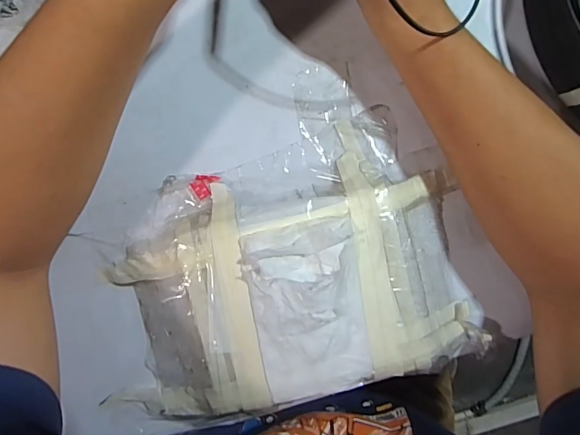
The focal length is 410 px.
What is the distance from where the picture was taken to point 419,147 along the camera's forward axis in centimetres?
32.9

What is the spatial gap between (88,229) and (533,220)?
314 millimetres

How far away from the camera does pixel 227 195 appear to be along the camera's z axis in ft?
1.029

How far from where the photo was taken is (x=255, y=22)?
1.040 feet

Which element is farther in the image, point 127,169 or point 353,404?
point 353,404

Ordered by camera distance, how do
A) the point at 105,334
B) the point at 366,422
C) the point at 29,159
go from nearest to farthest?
the point at 29,159 → the point at 105,334 → the point at 366,422

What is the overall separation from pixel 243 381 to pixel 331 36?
26.8cm

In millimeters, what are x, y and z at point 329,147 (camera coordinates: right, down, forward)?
(31, -55, 325)

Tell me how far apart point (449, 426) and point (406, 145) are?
13.81 inches

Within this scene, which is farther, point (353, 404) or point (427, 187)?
point (353, 404)

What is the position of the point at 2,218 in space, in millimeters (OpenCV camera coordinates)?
(-161, 0, 228)

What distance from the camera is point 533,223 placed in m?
0.268

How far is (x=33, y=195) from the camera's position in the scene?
0.762 ft

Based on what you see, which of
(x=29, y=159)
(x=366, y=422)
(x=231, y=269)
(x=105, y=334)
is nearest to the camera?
(x=29, y=159)

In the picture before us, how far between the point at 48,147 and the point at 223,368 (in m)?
0.182

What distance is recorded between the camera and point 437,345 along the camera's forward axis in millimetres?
314

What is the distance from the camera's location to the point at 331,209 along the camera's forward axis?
297mm

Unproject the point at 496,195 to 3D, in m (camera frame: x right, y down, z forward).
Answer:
(0.137, -0.015, 0.278)

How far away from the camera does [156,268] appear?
0.304 metres

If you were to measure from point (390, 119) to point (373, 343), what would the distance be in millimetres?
171

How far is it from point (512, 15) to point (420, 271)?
214mm

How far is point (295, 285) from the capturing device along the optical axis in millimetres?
279

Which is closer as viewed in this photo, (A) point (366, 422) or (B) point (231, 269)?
(B) point (231, 269)
